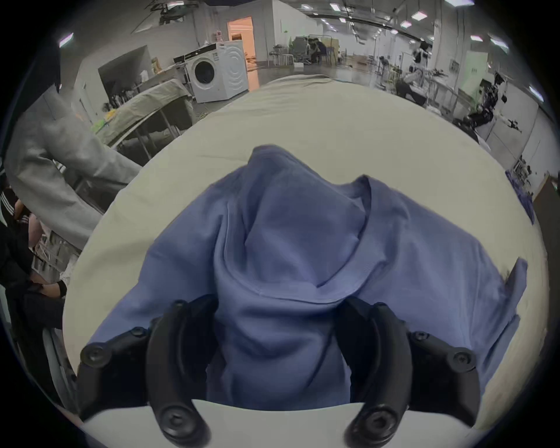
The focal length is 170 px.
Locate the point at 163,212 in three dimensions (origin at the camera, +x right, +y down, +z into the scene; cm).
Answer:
(-13.5, -1.4, 16.1)

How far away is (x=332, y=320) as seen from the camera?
4.77 inches

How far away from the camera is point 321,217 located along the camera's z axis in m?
0.106

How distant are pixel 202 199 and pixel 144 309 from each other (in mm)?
120

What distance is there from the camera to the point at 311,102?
31.9 cm

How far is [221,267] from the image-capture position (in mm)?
120

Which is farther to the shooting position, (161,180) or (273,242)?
(161,180)

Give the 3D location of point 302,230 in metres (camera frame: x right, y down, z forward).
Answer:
(0.014, 0.004, 0.105)

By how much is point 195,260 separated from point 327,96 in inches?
19.20

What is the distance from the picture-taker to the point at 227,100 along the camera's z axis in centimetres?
172.9

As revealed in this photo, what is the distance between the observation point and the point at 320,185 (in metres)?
0.108

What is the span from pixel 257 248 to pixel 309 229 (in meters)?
0.035

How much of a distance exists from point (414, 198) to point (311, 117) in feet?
0.735

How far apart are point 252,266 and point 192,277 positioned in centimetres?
7.3

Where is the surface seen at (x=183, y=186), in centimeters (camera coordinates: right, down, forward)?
(-12.0, -4.7, 18.1)

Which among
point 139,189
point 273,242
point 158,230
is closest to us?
point 273,242

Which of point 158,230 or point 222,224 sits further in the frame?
point 158,230

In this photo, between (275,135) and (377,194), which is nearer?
(377,194)

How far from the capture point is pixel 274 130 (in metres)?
0.237

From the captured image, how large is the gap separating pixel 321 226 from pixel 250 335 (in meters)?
0.094

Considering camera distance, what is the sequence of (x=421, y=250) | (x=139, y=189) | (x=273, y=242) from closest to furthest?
(x=273, y=242), (x=421, y=250), (x=139, y=189)

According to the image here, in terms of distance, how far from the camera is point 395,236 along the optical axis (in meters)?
0.131

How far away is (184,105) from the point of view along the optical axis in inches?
32.97
